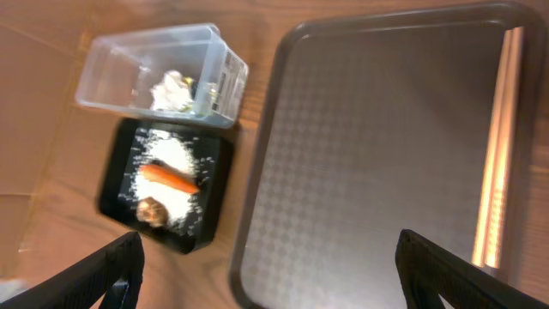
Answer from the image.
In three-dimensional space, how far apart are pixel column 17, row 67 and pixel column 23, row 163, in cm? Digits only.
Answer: 23.6
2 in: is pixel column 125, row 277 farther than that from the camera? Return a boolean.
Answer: true
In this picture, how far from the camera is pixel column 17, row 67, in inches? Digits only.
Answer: 26.0
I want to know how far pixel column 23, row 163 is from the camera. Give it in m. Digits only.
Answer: 0.700
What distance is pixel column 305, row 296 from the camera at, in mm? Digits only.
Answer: 336
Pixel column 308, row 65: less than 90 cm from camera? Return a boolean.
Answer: true
